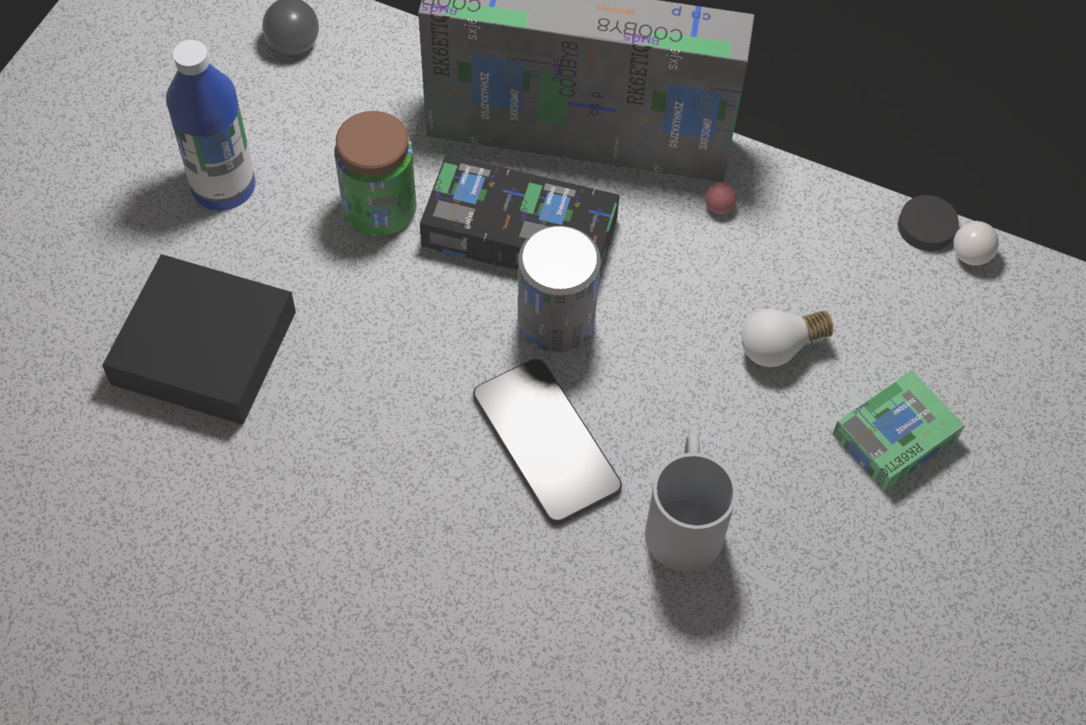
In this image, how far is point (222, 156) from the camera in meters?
1.53

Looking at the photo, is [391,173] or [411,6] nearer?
[391,173]

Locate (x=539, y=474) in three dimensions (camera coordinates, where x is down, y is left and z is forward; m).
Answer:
(0.100, 0.003, 1.457)

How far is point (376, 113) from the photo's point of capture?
152.2 centimetres

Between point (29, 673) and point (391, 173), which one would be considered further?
point (391, 173)

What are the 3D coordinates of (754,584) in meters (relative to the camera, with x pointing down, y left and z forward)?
(0.194, -0.185, 1.417)

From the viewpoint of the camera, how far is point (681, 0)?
2852 mm

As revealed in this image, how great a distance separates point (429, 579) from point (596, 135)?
47.9 centimetres

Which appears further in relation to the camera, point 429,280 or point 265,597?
point 429,280

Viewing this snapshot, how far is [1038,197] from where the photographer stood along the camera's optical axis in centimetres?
265.6

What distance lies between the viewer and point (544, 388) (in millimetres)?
1500

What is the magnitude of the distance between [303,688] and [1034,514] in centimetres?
66.5

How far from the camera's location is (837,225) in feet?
5.28

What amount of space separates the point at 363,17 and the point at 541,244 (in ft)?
1.39

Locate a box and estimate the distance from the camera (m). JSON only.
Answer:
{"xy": [508, 211], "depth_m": 1.557}

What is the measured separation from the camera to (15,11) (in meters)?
2.81

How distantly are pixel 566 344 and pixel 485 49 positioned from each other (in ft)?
0.94

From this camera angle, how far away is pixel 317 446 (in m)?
1.48

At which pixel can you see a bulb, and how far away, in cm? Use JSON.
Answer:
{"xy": [781, 334], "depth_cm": 148.4}
